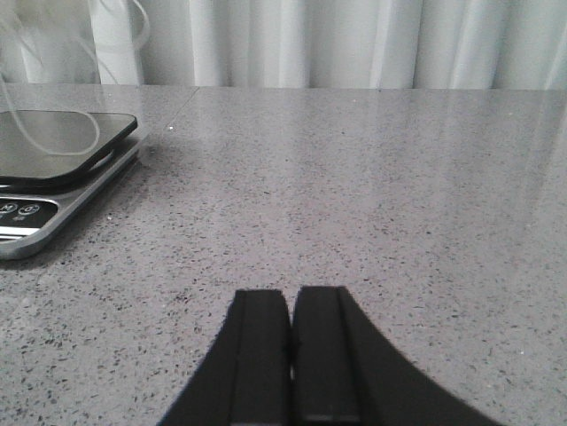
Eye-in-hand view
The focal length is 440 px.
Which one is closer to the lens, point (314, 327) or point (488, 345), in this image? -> Point (314, 327)
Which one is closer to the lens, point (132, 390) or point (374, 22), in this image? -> Point (132, 390)
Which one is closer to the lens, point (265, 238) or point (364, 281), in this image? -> Point (364, 281)
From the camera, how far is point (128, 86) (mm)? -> 660 millimetres
